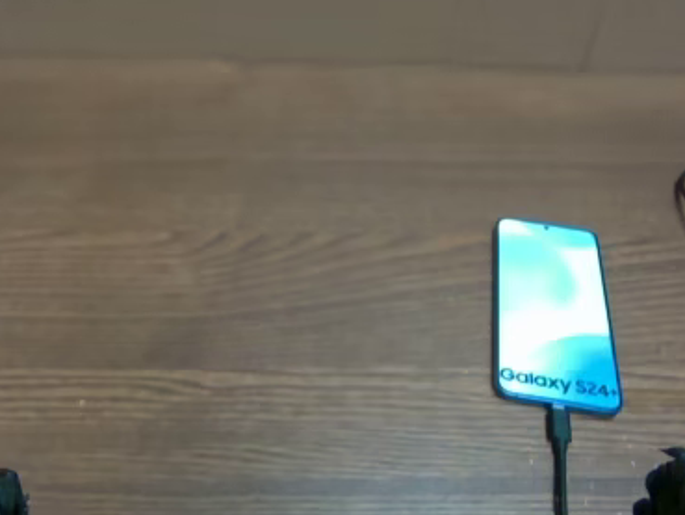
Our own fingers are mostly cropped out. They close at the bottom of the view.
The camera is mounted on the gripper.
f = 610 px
Euclidean distance to the phone at column 555, row 370 from fingertips (centimetres)	31.2
